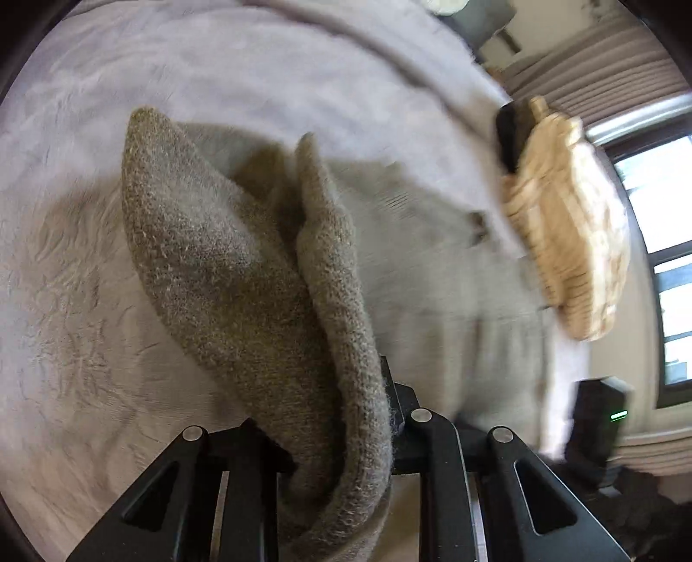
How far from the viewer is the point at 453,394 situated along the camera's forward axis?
19.9 centimetres

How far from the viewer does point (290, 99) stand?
182 mm

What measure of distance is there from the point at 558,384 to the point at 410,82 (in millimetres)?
580

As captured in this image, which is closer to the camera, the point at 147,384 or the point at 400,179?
the point at 147,384

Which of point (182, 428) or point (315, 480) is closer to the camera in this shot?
point (315, 480)

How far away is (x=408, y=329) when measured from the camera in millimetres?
188

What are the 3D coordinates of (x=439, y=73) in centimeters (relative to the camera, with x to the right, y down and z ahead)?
(15.9, -39.1, 33.0)

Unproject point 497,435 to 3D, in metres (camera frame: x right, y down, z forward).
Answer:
(0.044, 0.041, 0.062)

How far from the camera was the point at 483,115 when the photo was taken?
395 millimetres

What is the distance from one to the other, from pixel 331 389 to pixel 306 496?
0.118ft

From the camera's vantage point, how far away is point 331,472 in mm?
65

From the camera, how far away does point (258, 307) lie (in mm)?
78

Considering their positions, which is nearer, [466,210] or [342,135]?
[342,135]

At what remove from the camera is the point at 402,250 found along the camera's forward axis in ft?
0.66

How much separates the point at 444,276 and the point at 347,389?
18.4 centimetres

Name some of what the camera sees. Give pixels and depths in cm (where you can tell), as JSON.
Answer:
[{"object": "folded cream striped garment", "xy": [571, 242], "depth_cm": 33.0}, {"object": "olive-grey knit sweater", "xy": [242, 277], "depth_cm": 7.8}, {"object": "green light", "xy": [619, 415]}, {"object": "pale bedspread", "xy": [78, 242]}]

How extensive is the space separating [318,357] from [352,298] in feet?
0.07

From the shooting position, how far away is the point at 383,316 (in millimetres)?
178
